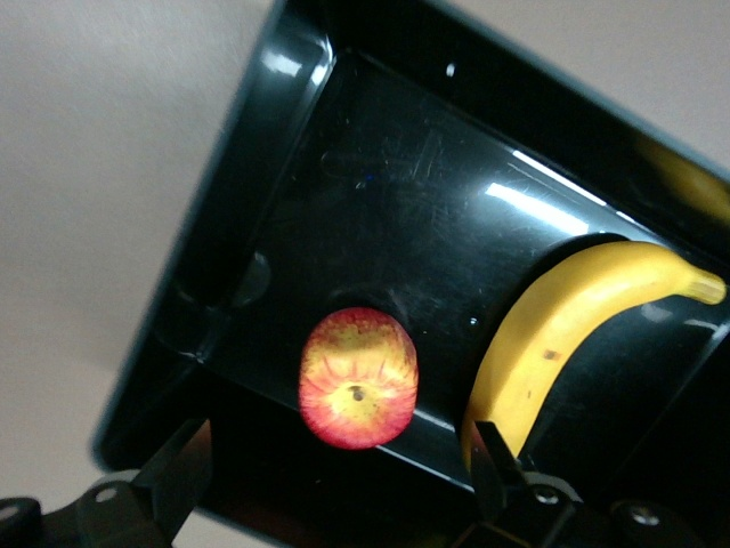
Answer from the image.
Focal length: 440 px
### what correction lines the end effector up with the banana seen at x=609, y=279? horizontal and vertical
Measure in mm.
143mm right, 55mm up

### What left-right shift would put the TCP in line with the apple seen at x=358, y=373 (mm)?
5mm right

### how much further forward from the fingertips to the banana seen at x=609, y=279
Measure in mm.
roughly 84mm

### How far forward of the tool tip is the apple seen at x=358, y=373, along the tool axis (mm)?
roughly 61mm

